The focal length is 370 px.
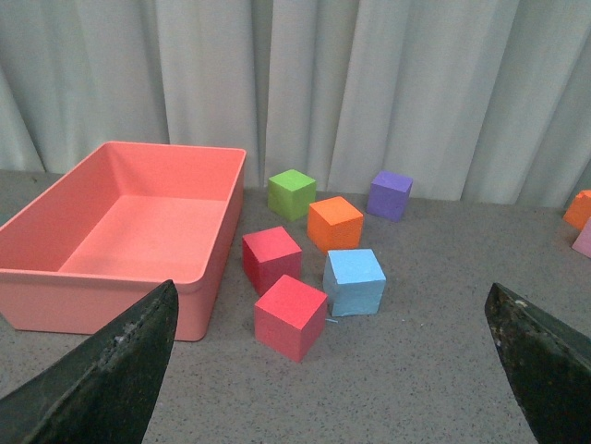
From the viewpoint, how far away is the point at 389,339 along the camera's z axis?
1.440 ft

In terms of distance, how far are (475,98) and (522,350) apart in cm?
63.9

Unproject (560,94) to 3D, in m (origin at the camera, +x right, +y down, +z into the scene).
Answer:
(0.440, -0.220, 0.606)

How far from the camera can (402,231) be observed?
24.87 inches

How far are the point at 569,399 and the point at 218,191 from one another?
63.5cm

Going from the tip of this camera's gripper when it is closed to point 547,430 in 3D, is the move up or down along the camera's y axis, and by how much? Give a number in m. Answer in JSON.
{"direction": "down", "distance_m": 0.026}

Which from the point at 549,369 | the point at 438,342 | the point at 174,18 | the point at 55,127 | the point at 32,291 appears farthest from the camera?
the point at 55,127

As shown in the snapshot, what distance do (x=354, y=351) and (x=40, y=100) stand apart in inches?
28.17

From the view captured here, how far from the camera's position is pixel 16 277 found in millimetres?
359

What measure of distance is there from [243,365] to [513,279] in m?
0.415

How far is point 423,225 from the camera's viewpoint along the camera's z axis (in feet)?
2.148

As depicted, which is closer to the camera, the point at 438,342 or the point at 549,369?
the point at 549,369

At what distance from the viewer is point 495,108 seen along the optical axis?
65.0 centimetres

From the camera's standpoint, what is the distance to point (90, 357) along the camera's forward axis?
2.72 inches

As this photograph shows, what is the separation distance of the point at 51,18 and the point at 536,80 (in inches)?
32.02

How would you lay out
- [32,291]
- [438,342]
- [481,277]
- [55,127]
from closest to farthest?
1. [32,291]
2. [438,342]
3. [481,277]
4. [55,127]

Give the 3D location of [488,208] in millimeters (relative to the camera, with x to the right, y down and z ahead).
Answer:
(377, -37, 715)

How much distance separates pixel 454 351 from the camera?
43.0 cm

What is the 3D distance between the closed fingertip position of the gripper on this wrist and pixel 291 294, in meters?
0.312

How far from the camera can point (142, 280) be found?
0.352 metres

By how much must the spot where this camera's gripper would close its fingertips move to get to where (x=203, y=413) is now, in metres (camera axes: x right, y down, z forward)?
(-0.098, 0.160, 0.251)

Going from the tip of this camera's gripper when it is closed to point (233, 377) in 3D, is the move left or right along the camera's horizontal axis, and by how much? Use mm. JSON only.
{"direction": "left", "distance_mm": 75}

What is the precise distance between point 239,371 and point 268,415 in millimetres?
58

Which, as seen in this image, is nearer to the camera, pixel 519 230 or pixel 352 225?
pixel 352 225

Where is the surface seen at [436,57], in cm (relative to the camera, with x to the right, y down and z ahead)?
(22.9, -27.4, 59.2)

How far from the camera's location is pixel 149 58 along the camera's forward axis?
0.639 meters
